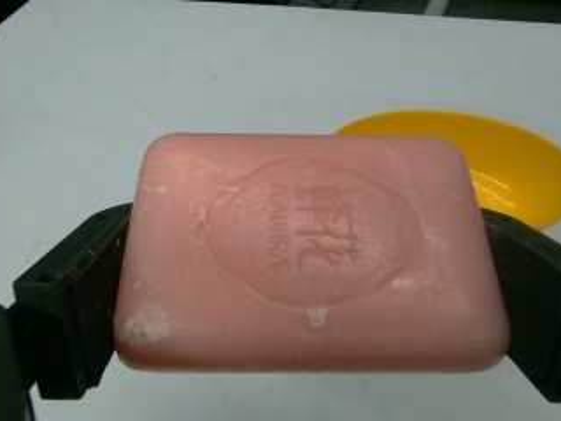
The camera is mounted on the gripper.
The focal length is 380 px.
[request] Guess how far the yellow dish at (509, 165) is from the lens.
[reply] Roughly 21.5 centimeters.
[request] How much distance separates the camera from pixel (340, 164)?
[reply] 8.5 centimeters, roughly.
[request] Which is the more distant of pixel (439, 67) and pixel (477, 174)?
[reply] Pixel (439, 67) sits farther back.
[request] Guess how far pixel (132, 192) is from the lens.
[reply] Roughly 29.9 centimeters.
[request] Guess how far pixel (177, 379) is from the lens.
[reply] Close to 21.3 centimeters.
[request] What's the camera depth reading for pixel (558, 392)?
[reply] The camera is 7.2 centimeters from pixel (558, 392).
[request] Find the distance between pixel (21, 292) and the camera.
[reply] Its depth is about 6.3 centimeters.
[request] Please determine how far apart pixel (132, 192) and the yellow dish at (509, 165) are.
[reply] That's roughly 25.9 centimeters.
